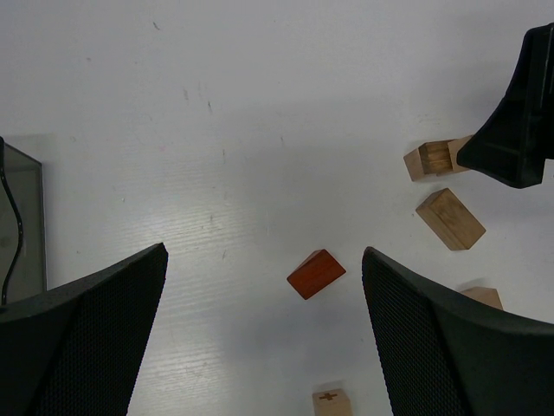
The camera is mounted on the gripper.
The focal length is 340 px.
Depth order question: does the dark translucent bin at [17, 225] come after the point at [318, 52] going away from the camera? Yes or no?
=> no
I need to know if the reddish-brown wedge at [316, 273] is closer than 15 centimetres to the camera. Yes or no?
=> no
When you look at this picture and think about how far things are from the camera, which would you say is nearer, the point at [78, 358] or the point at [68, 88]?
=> point at [78, 358]
